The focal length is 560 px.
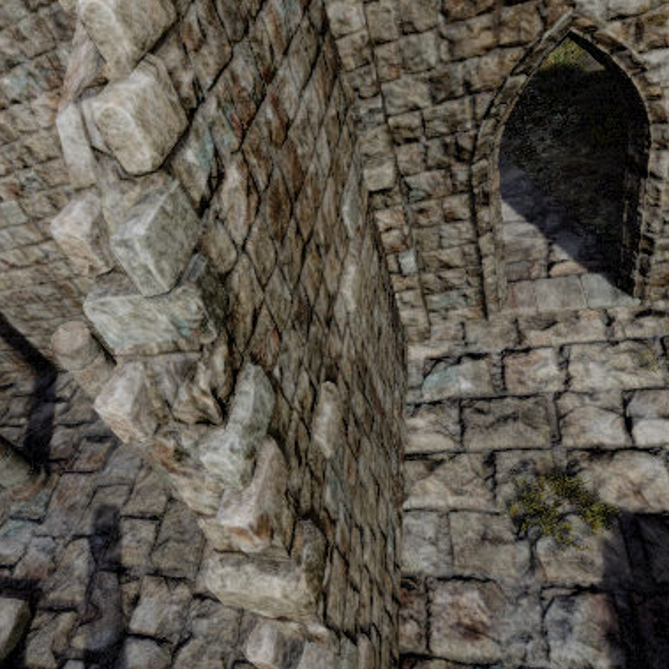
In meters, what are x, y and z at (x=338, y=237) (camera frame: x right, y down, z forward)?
(0.01, -0.98, 5.77)

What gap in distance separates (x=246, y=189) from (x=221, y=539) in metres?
2.46

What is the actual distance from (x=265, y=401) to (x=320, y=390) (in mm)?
1324

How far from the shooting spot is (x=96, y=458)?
973cm

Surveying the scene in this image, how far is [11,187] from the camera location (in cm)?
846

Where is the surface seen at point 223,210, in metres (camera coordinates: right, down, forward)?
(-0.70, -0.76, 3.45)

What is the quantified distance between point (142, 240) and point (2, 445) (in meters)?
8.11

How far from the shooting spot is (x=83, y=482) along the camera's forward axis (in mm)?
9381

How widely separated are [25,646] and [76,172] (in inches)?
294

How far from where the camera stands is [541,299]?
29.3 ft

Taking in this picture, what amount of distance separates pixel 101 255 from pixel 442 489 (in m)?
5.67

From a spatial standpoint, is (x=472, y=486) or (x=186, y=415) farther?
(x=472, y=486)

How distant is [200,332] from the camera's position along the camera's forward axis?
3.06m

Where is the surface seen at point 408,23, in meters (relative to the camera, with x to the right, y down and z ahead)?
(0.75, -3.29, 6.09)

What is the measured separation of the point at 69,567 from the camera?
8.19 metres

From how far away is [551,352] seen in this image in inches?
330

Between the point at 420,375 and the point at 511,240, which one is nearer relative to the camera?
the point at 420,375

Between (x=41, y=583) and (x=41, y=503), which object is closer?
(x=41, y=583)

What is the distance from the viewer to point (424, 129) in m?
6.91

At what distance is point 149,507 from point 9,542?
2.63m

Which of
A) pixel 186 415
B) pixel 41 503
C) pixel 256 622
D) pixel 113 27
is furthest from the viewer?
pixel 41 503

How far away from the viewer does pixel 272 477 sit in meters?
3.66

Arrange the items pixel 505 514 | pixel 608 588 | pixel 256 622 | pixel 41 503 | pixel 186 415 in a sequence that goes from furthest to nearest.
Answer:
pixel 41 503 → pixel 505 514 → pixel 608 588 → pixel 256 622 → pixel 186 415
